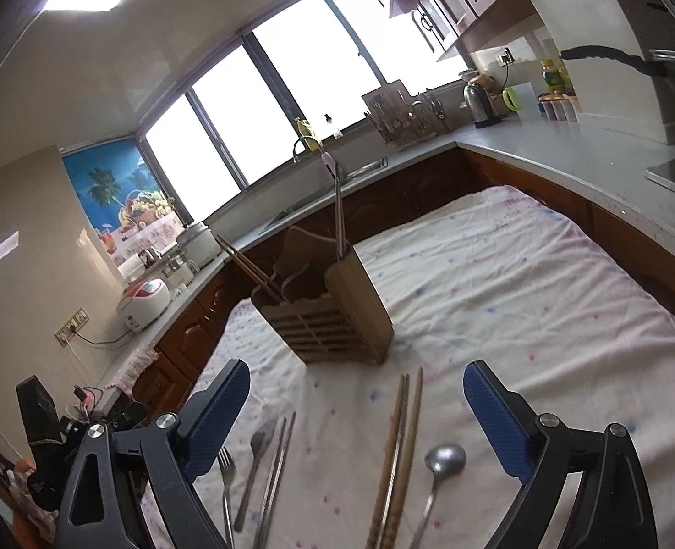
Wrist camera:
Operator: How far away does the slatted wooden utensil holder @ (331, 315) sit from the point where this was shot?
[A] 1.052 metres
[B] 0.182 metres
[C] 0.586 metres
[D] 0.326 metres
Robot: D
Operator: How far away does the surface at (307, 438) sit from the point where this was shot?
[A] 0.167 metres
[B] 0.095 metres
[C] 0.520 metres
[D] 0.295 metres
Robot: D
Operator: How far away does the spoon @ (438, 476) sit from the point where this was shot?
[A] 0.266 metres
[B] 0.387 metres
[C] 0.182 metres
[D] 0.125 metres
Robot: C
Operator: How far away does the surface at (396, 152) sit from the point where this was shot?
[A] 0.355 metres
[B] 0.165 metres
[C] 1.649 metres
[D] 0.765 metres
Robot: C
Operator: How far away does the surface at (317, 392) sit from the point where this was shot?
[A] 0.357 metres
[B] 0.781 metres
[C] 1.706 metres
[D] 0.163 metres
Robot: A
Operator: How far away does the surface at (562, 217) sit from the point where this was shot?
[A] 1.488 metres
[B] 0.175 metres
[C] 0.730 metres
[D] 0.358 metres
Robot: D
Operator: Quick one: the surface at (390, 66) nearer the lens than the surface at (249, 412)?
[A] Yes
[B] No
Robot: B
